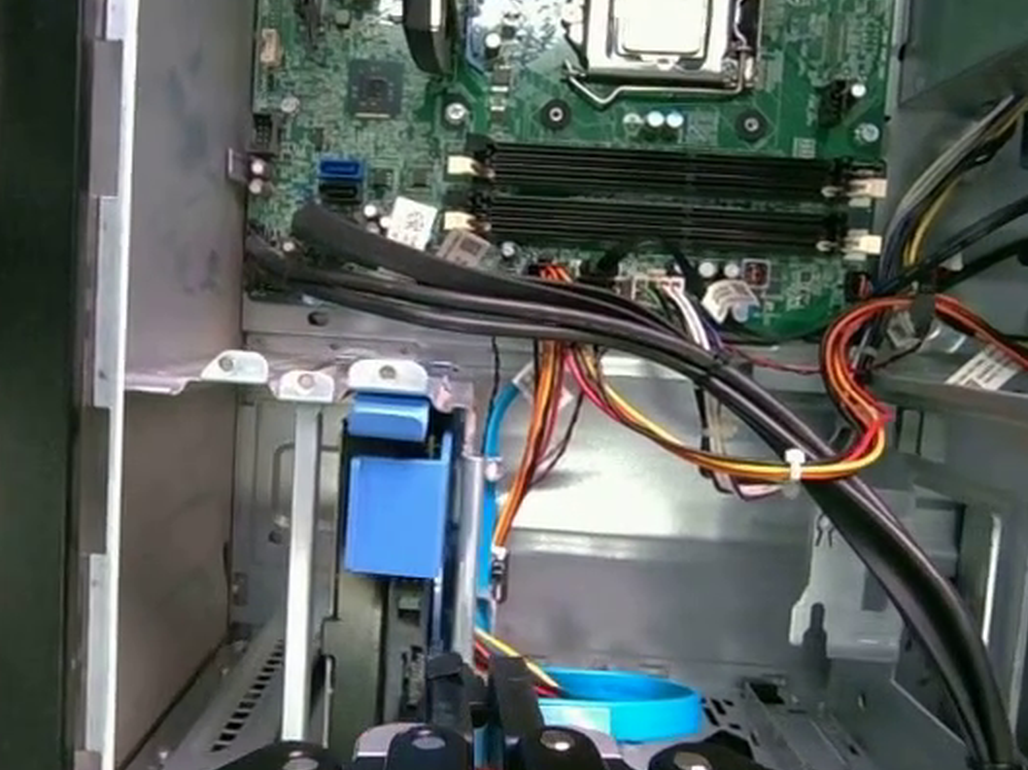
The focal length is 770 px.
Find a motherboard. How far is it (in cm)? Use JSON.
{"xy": [626, 88], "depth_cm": 29.7}
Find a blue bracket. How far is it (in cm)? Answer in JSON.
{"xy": [397, 494], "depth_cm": 17.1}
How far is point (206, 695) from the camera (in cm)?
26.7
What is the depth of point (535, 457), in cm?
25.8
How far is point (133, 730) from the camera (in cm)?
22.0
